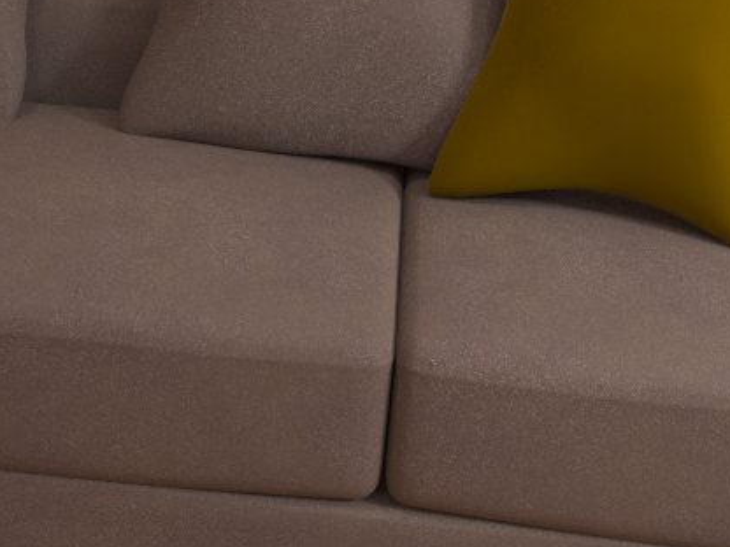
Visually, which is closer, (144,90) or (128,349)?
(128,349)

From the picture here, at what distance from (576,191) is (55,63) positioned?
1.02m

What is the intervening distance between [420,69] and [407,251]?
1.29 feet

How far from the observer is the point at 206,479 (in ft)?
6.86

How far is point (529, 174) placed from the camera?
2.48 metres

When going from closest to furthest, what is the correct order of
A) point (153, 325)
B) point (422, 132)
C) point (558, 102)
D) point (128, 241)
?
point (153, 325)
point (128, 241)
point (558, 102)
point (422, 132)

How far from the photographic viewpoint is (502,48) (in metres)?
2.55

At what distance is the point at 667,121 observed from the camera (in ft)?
7.74

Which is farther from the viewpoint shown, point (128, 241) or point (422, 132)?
point (422, 132)

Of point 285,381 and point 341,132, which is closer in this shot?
point 285,381

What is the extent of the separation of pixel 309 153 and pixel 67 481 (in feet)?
2.65

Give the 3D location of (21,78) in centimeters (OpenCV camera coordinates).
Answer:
(-62, -35, 276)

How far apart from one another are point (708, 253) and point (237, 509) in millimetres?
794

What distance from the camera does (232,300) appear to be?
2.08 metres

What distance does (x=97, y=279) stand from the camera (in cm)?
208

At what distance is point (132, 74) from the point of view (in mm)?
2916

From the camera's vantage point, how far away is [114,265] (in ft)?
6.96

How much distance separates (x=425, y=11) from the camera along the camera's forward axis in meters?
2.59

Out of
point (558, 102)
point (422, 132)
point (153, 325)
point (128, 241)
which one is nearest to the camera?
point (153, 325)

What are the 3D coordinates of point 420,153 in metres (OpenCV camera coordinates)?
(0.09, -0.20, 2.64)

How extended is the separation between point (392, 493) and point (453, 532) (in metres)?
0.09

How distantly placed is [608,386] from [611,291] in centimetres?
22

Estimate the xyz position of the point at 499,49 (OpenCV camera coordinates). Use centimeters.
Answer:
(22, -37, 256)
